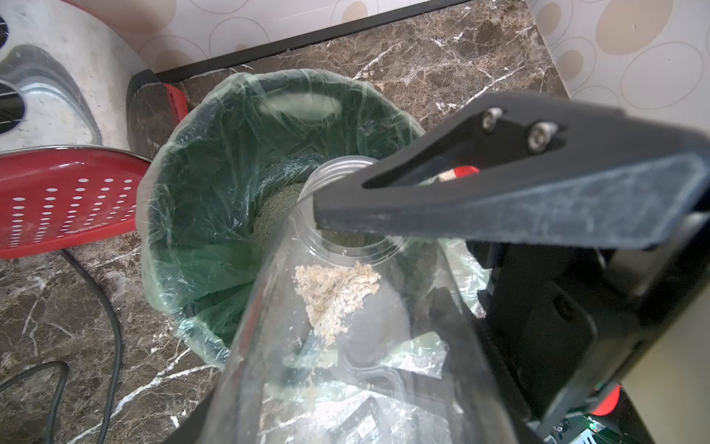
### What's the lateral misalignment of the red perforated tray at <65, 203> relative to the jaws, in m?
left: 0.279 m

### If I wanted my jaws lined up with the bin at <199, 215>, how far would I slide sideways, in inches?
left: 4.7 in

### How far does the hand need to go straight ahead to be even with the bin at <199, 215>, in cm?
11.2 cm

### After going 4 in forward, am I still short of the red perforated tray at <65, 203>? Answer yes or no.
yes

